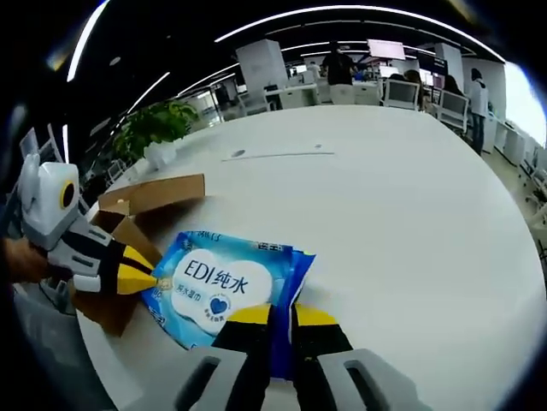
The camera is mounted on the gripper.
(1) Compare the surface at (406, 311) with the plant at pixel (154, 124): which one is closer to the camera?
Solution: surface at (406, 311)
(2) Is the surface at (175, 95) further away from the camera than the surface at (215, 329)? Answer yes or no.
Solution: yes
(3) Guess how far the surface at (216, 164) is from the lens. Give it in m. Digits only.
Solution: 0.440
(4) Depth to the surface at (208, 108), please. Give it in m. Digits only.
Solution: 4.933
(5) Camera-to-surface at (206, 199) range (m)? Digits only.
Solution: 0.319
